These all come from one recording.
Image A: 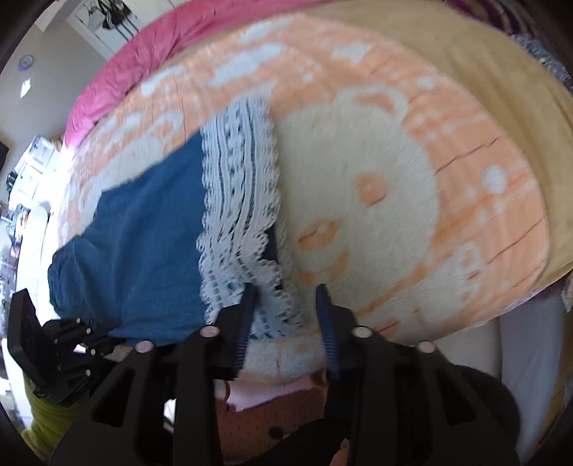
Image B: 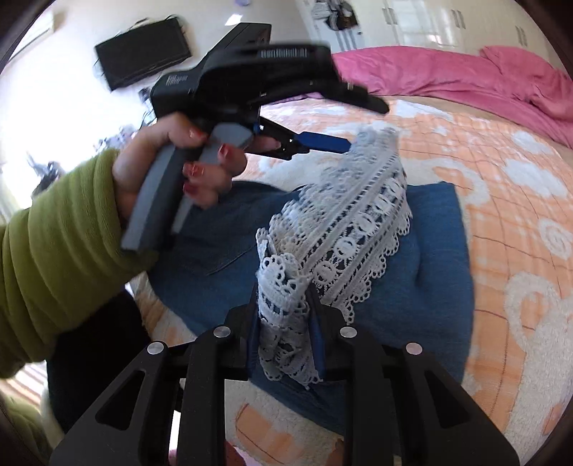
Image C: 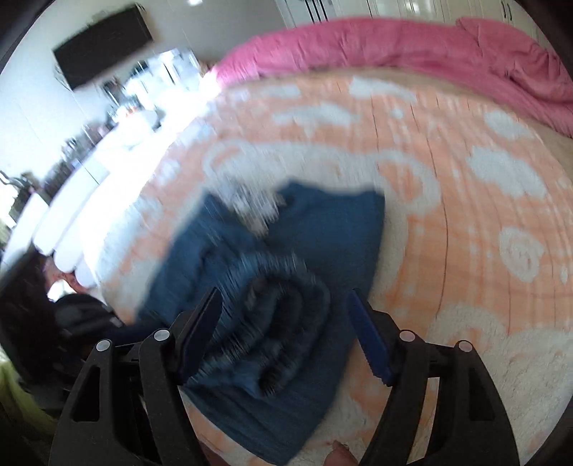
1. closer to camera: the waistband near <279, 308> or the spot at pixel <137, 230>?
The waistband near <279, 308>
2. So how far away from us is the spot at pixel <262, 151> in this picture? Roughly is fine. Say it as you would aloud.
Thirteen inches
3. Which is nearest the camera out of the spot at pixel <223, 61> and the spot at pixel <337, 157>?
The spot at pixel <337, 157>
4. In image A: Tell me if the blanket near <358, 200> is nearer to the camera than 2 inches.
Nope
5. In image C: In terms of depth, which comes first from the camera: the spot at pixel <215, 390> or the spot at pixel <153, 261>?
The spot at pixel <215, 390>
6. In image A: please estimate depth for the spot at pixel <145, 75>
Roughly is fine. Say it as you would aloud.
Twenty-one inches
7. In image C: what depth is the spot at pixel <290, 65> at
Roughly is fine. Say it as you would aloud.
Twenty-four inches
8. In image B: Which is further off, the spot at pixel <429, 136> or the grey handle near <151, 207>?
The spot at pixel <429, 136>
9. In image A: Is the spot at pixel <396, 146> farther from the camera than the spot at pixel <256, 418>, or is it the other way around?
The spot at pixel <256, 418>
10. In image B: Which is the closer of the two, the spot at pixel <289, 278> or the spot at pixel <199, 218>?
The spot at pixel <289, 278>
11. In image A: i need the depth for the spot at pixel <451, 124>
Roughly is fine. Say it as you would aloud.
Five inches
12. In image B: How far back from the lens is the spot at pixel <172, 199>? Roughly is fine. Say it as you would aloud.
Five inches
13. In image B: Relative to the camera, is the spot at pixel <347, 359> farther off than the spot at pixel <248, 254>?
Nope
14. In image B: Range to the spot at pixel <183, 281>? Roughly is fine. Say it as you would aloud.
Eight inches
